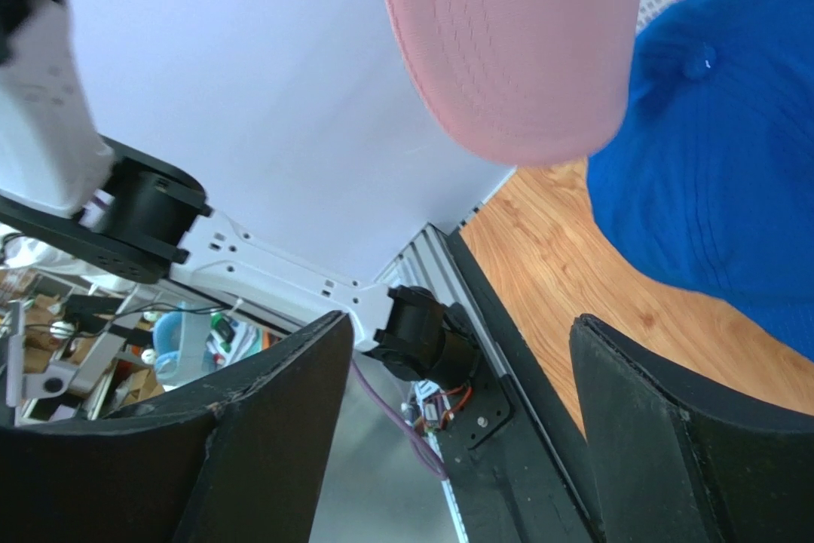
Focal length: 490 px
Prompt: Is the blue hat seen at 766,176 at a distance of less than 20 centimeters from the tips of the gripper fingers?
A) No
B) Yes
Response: B

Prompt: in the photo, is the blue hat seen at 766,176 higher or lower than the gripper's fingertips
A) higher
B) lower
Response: A

